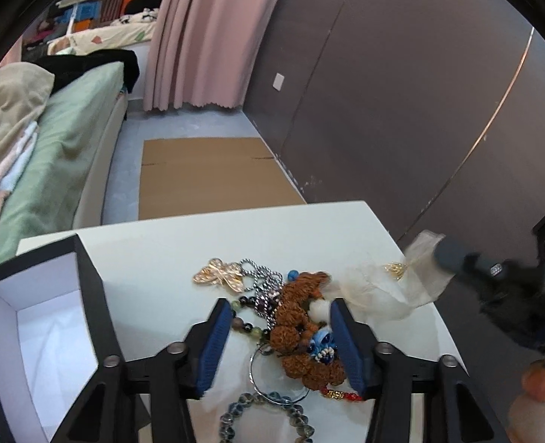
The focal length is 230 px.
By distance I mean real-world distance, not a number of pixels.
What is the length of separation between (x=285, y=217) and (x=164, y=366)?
0.658 ft

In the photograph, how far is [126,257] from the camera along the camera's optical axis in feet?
0.543

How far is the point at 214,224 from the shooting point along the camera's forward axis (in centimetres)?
21.7

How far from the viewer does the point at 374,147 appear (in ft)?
2.171

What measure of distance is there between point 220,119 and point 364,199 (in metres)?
1.097

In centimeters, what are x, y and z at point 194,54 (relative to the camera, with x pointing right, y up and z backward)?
(-46.8, 101.0, -106.5)

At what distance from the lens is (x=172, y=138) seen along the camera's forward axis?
1.106 metres

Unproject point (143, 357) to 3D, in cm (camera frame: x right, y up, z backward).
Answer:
(-8.9, -8.9, -11.9)

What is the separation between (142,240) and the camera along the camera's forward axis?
0.182 metres

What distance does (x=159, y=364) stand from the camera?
0.208 feet

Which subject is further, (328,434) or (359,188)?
(359,188)

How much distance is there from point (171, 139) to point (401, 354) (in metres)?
1.287

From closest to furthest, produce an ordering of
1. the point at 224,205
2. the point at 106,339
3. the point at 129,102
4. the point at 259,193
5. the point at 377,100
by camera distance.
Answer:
1. the point at 106,339
2. the point at 377,100
3. the point at 224,205
4. the point at 259,193
5. the point at 129,102

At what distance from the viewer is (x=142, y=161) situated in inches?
36.46

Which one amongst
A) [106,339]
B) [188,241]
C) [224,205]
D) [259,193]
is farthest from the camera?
[259,193]

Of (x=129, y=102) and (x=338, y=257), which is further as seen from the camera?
(x=129, y=102)

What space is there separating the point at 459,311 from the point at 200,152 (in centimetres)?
120.8

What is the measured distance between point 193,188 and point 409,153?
2.554 ft

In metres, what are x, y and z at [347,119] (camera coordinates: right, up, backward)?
(0.264, 0.370, -0.742)

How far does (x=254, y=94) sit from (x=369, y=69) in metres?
0.937

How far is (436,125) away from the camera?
45.6 centimetres

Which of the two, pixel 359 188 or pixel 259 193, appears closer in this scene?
pixel 359 188

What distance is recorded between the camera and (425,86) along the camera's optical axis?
0.453 metres
